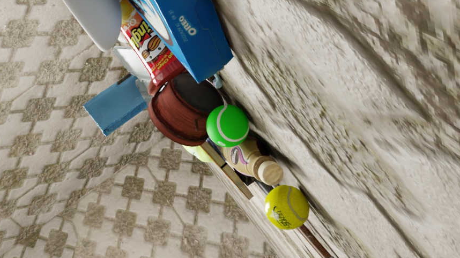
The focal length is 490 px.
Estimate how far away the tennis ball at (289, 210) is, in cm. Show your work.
Opposite edges: (264, 207), (309, 207)
Physical size ≈ 6.8 cm
Size in pixels = 309 − 264 = 45 px
Depth = focal length × physical size / size in pixels = 490 × 6.8 / 45 = 74.0 cm
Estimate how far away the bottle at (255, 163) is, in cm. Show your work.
Opposite edges: (220, 148), (282, 178)
Physical size ≈ 10.8 cm
Size in pixels = √((282 − 220)² + (178 − 148)²) = 69 px
Depth = focal length × physical size / size in pixels = 490 × 10.8 / 69 = 76.7 cm
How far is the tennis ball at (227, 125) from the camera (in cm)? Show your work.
Opposite edges: (206, 125), (249, 125)
Physical size ≈ 6.6 cm
Size in pixels = 249 − 206 = 43 px
Depth = focal length × physical size / size in pixels = 490 × 6.6 / 43 = 75.2 cm
